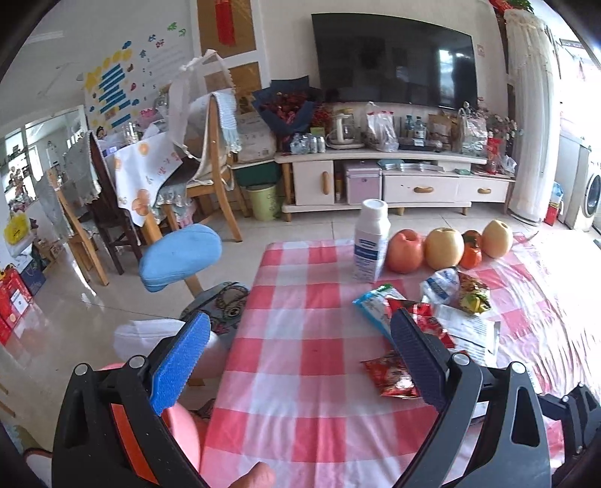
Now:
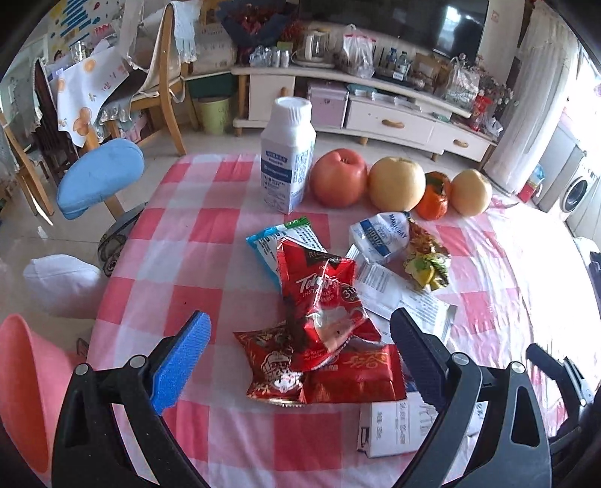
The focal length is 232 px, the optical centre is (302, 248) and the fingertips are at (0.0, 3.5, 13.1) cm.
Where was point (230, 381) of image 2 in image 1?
[360, 396]
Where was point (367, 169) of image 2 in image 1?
[423, 241]
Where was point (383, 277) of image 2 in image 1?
[448, 311]
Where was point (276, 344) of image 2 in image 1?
[391, 363]
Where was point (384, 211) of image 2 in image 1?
[439, 269]
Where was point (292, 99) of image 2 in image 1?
[374, 200]
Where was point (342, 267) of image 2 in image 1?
[424, 308]
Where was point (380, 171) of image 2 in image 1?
[432, 241]
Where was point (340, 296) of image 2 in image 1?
[428, 323]
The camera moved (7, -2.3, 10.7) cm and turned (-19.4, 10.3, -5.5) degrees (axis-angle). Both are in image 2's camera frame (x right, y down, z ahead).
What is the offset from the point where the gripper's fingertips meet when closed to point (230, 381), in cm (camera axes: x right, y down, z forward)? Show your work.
Match in image 1: (360, 396)
Lens distortion: too large to triangulate
Estimated depth: about 16.6 cm
Right of the camera: about -6.0 cm
Down from the camera: about 11.3 cm
Offset = (right, down, depth) - fingertips = (-6.0, 11.3, 16.6) - (0.0, 3.5, 13.1) = (-6.0, 7.8, 3.5) cm
Between the fingers? no
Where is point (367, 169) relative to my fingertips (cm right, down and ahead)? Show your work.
Match in image 1: (423, 241)
Lens distortion: too large to triangulate
Estimated depth: about 28.4 cm
Right of the camera: about 8.6 cm
Down from the camera: about -10.4 cm
Offset = (right, down, depth) - fingertips = (8.6, -10.4, 28.4) - (0.0, 3.5, 13.1) = (8.6, -13.9, 15.3) cm
Between the fingers? no
